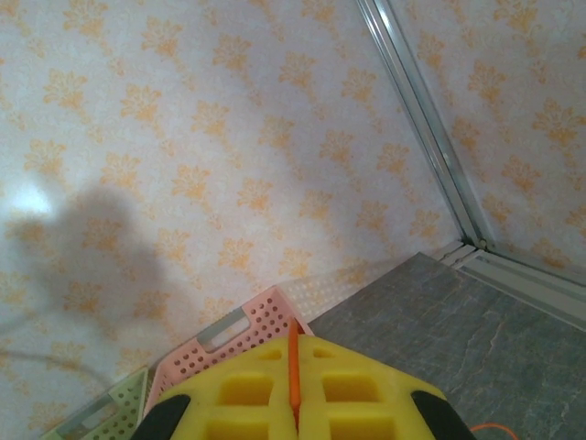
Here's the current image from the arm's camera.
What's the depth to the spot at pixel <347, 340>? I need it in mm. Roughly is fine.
about 484 mm

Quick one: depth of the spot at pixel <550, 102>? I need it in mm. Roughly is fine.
about 349 mm

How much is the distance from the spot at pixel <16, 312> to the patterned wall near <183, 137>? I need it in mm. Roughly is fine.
about 334 mm

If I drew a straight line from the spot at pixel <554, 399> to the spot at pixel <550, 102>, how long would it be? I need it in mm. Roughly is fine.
about 271 mm

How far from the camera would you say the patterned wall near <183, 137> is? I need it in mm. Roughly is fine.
about 500 mm

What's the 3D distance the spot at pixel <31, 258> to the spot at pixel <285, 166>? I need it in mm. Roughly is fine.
about 373 mm

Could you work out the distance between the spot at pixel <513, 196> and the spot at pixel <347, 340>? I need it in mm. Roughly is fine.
about 295 mm

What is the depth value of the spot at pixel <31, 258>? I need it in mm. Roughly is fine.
about 485 mm

